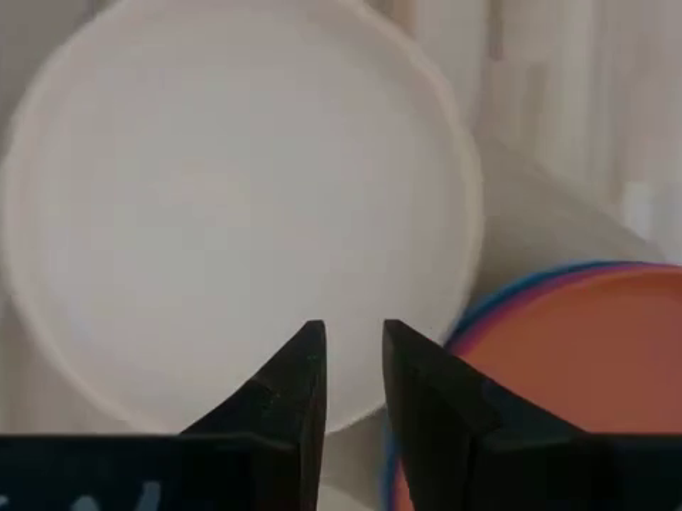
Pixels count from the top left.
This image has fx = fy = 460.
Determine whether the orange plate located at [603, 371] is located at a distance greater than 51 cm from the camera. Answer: No.
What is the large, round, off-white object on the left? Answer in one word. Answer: Plate
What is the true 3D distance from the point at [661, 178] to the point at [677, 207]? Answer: It's about 2.2 cm.
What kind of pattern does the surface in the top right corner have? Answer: It has a pale wood-look pattern of light and slightly darker strips.
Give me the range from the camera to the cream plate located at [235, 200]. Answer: 22.0 cm.
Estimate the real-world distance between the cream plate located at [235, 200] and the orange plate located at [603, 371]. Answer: That's roughly 19.0 cm.
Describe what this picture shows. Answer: A dark two-fingered gripper is over a large off-white plate, with a stack of colourful plates topped by an orange one at the right and a pale wood-look surface behind.
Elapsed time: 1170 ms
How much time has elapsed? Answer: The elapsed time is 1170 ms.
